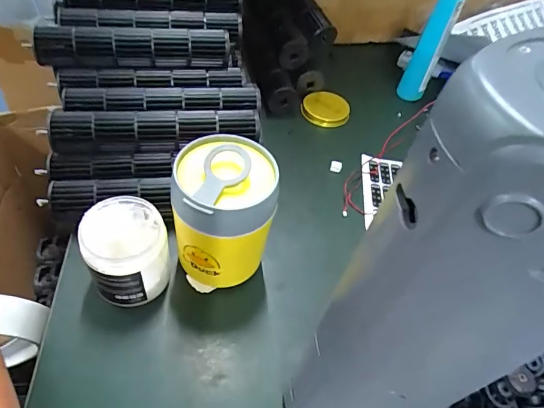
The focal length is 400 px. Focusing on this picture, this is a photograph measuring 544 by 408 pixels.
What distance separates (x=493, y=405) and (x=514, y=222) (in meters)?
0.26

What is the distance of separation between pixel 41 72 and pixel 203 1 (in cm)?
69.9

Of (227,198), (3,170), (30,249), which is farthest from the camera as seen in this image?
(30,249)

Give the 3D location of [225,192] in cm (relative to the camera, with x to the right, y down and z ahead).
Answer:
(-3.8, -0.9, 32.7)

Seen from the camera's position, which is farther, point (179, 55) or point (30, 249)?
point (30, 249)

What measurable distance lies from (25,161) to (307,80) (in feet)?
2.37

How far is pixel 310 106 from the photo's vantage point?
614 mm

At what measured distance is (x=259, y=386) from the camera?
1.128 ft

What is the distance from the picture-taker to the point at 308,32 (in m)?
0.64

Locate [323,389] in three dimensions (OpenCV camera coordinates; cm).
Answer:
(3.3, 12.2, 26.8)

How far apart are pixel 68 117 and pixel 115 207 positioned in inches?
5.48

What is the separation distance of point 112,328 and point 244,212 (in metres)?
0.18

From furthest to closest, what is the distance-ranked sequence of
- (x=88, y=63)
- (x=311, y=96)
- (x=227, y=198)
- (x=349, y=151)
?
(x=311, y=96)
(x=349, y=151)
(x=88, y=63)
(x=227, y=198)

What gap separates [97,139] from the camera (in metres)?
0.43

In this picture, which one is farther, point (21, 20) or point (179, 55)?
point (21, 20)

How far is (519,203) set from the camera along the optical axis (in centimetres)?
11.0

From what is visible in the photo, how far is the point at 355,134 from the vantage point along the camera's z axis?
59.0 cm

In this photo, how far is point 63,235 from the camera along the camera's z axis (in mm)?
1048

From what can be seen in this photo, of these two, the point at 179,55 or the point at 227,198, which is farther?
the point at 179,55

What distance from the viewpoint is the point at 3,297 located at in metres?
0.45

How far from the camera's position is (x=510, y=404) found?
12.19 inches

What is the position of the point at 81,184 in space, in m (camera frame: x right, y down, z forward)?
(-0.204, -0.021, 0.419)

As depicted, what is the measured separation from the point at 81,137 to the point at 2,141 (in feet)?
2.12
